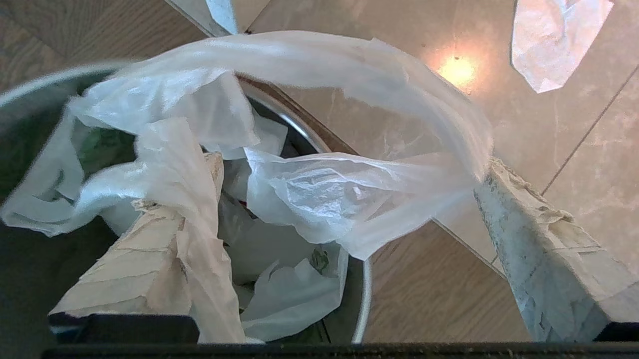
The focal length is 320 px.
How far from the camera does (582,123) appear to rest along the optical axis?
0.580 metres

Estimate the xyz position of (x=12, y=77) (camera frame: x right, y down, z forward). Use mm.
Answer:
(-370, -125, 382)

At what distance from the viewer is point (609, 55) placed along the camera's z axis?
0.577 m

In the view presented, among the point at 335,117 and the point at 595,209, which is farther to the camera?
the point at 595,209

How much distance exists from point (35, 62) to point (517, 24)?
0.696 m

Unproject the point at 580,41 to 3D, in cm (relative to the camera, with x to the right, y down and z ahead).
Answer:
(45.7, -24.6, 55.8)

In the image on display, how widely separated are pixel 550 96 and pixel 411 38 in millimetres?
285

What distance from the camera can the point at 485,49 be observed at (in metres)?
0.516

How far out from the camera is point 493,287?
58.8 cm

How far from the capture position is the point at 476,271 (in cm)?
57.3

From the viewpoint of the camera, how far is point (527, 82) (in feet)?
1.779

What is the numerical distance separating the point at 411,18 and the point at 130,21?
386mm

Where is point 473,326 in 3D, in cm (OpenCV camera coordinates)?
(28.2, 27.0, 58.9)

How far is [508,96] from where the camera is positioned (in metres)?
0.537

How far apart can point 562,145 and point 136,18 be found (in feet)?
2.323

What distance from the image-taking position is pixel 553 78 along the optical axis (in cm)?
55.4

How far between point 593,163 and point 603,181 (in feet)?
0.150

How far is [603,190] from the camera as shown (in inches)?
24.13

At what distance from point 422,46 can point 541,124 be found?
0.268 metres
